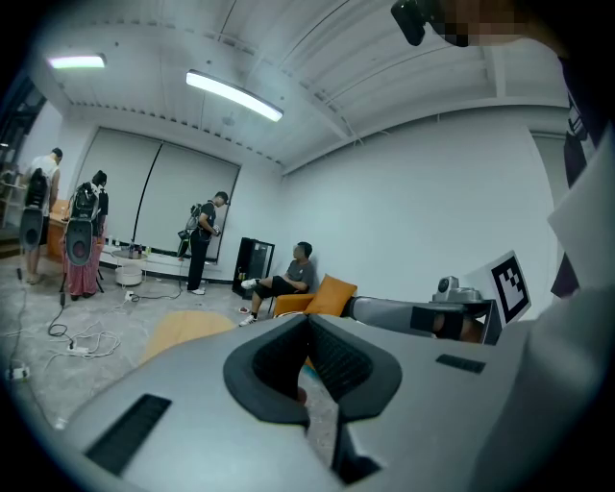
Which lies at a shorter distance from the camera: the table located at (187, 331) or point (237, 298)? The table located at (187, 331), I think.
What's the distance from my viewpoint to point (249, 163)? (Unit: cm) I'd estimate 293 cm.
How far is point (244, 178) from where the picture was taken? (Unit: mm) Somewhere near 2923 mm.
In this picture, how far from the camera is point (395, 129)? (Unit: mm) Somewhere near 1454 mm.
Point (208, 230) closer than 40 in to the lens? No
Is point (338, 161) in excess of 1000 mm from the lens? Yes
